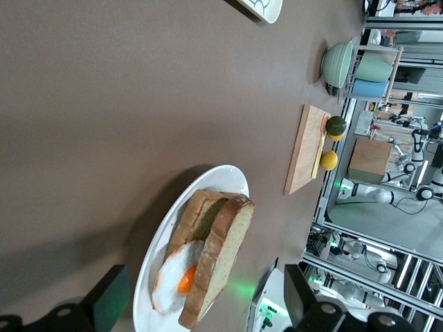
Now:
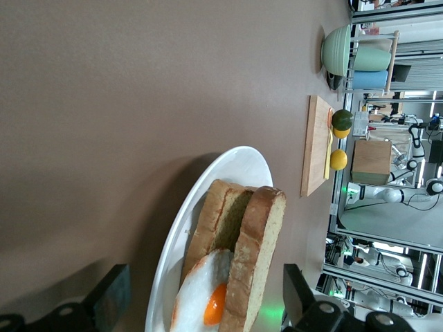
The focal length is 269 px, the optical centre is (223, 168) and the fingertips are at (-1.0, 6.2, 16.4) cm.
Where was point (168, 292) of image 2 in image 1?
[155, 266]
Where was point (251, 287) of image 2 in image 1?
[213, 271]
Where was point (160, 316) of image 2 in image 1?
[146, 283]
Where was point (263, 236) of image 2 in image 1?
[226, 236]
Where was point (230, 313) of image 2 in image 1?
[196, 287]
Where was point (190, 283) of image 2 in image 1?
[170, 263]
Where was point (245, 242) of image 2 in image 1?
[212, 239]
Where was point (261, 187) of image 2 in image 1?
[234, 197]
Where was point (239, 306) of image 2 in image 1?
[203, 283]
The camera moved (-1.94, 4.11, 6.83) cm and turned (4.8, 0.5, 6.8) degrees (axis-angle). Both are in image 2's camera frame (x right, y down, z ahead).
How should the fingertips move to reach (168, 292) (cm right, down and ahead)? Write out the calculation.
In image 1: (155, 266)
Lens distortion: small
Without the rotation = (155, 266) rotated by (-4.8, -0.5, -6.8) degrees = (164, 301)
Disparity in y = 301 - 292 = 9 px, too small to triangulate
Depth by eye ≈ 19.5 cm
Right of the camera = (x - centre x) * depth / focal length = (168 - 223) * 19.5 / 269 = -4.0 cm
Down from the camera = (y - centre y) * depth / focal length = (292 - 168) * 19.5 / 269 = 9.0 cm
Offset = (right, down, depth) - fingertips = (-4.0, 9.0, 19.5) - (-1.0, 6.2, 16.4) = (-3.0, 2.8, 3.1) cm
Would the fingertips close on that exact spot? no
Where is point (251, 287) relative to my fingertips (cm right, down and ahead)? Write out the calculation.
In image 1: (213, 271)
Lens distortion: small
Without the rotation = (213, 271) rotated by (-4.8, -0.5, -6.8) degrees = (224, 298)
Disparity in x = 224 - 251 = -27 px
Pixels from centre = 224 - 223 = 1 px
Depth = (focal length * move right - pixels from centre * move ahead) / disparity = (269 * (-1.94) - 1 * 6.83) / (-27) = (-521.86 - 6.83) / (-27) = -528.69 / (-27) = 19.6 cm
Right of the camera = (x - centre x) * depth / focal length = (251 - 223) * 19.6 / 269 = 2.0 cm
Down from the camera = (y - centre y) * depth / focal length = (287 - 168) * 19.6 / 269 = 8.7 cm
Offset = (right, down, depth) - fingertips = (2.0, 8.7, 19.6) - (-1.0, 6.2, 16.4) = (3.0, 2.5, 3.2) cm
Would the fingertips close on that exact spot? no
